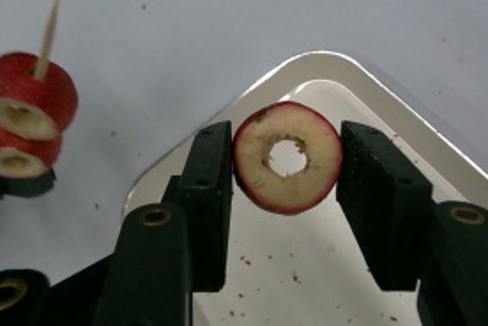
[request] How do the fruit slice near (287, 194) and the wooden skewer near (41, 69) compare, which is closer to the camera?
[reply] the fruit slice
